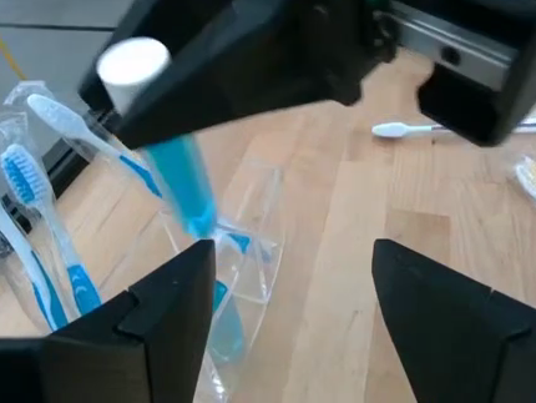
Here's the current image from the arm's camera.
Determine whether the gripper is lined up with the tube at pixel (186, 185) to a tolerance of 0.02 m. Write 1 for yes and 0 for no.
0
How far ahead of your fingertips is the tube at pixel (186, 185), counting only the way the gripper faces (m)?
The tube at pixel (186, 185) is 0.053 m ahead.
